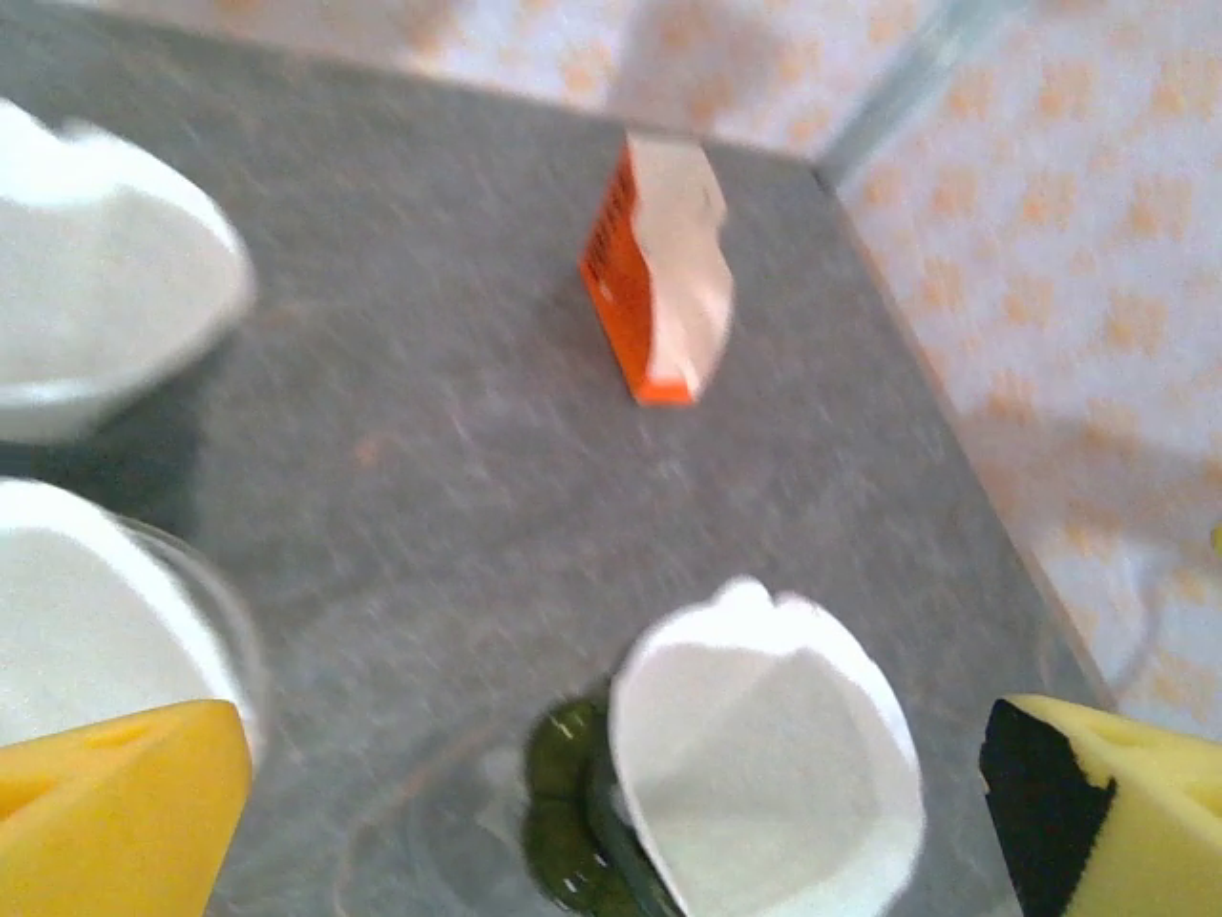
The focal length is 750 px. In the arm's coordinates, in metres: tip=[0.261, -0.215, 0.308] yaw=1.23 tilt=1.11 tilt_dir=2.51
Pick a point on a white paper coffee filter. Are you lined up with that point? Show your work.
White paper coffee filter: pixel (766, 755)
Spot straight below the gripper: (272, 882)
Offset right in the image ≈ 0.133 m
Offset up in the image ≈ 0.034 m
Image right, in the arm's axes = (cos(yaw), sin(yaw)) = (cos(1.23), sin(1.23)) = (0.334, 0.942)
Image up, in the arm's axes = (-sin(yaw), cos(yaw)) = (-0.942, 0.334)
Move = offset right * image right + offset up * image up = 0.133 * (0.334, 0.942) + 0.034 * (-0.942, 0.334) = (0.012, 0.137) m
Goal = tip + move = (0.261, -0.215) + (0.012, 0.137) = (0.273, -0.078) m
Distance to move = sqrt(0.012^2 + 0.137^2) = 0.138 m
Lined up (within 0.02 m)? 0.138 >= 0.02, so no
